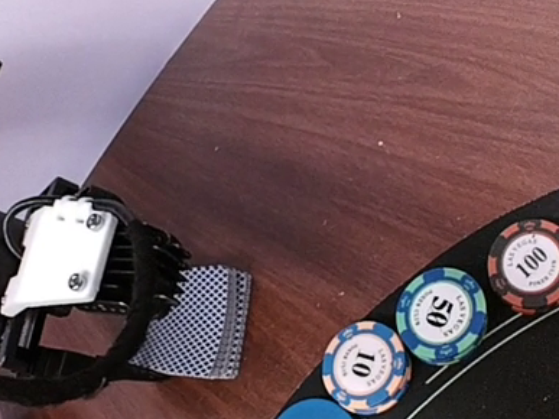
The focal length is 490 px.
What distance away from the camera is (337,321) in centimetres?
23.8

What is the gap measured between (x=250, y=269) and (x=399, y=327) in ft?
0.355

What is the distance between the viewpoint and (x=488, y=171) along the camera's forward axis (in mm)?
232

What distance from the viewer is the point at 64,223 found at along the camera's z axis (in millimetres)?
188

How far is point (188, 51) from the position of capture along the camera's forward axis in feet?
1.497

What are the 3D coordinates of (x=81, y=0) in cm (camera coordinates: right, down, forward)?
(-18.9, -20.8, 42.5)

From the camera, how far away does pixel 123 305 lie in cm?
17.3

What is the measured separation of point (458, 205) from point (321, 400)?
0.115 metres

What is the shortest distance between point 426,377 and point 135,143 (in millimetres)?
327

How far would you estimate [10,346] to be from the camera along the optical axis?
19.6cm

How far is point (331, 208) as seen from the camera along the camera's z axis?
0.901ft

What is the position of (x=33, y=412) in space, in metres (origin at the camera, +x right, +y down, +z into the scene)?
(-0.194, 0.160, 0.332)

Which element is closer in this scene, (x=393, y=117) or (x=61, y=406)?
(x=393, y=117)

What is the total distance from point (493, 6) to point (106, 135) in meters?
0.375

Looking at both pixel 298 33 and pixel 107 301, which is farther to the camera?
pixel 298 33

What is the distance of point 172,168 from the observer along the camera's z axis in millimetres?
376

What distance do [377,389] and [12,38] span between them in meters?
0.426

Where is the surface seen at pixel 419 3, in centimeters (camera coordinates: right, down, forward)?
(10.0, -14.5, 31.7)

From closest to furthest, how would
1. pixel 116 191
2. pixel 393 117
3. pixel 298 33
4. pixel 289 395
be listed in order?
pixel 289 395
pixel 393 117
pixel 298 33
pixel 116 191

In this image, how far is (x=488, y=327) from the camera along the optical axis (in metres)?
0.194

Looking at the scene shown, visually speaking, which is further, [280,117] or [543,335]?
[280,117]

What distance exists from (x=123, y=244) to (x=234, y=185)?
6.00 inches

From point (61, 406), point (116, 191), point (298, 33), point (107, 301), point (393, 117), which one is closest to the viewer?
point (107, 301)
